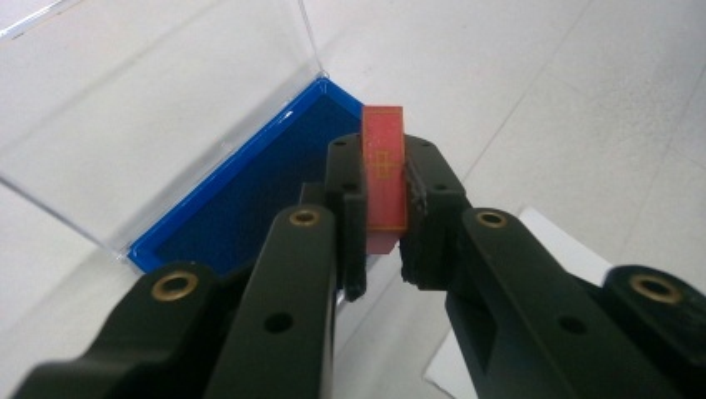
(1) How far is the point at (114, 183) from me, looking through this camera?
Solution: around 182 millimeters
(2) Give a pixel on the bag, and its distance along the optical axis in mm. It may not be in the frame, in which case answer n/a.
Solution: n/a
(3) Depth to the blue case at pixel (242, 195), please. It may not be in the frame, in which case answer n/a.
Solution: around 171 millimeters
